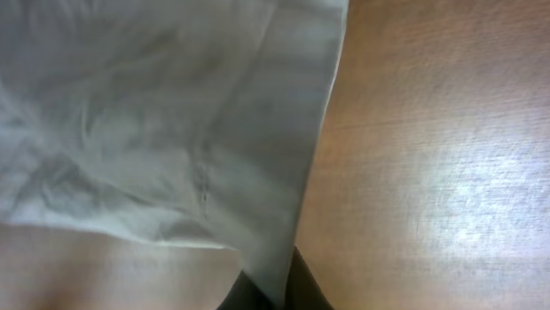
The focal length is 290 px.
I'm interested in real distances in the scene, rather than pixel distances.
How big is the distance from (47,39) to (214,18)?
0.431 feet

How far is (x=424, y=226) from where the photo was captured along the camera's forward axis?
207 millimetres

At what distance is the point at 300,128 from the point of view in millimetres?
197

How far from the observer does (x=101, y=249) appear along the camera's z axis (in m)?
0.27

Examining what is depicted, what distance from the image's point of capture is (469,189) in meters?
0.19

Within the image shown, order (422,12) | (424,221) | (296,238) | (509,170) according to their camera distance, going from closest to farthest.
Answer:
(422,12)
(509,170)
(424,221)
(296,238)

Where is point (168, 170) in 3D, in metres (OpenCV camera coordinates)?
(-0.082, 0.012, 0.221)

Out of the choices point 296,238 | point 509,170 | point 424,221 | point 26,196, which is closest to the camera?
point 509,170

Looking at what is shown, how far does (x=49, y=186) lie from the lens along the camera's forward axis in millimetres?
255

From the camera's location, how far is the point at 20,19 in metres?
0.20

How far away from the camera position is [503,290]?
0.710 feet

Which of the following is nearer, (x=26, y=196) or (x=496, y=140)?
(x=496, y=140)

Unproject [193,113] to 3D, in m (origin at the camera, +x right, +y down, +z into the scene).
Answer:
(-0.058, -0.030, 0.206)

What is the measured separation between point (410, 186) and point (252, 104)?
0.12 m

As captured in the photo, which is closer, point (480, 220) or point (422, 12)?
point (422, 12)

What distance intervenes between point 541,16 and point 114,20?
0.826 ft

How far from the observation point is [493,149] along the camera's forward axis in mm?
179

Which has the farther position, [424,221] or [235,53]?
[424,221]

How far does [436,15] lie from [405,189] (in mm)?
109

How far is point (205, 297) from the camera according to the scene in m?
0.27

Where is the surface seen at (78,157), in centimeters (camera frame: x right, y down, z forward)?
(-16.3, 0.2, 23.7)

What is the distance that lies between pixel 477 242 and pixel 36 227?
15.13 inches

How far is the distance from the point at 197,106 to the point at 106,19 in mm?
82
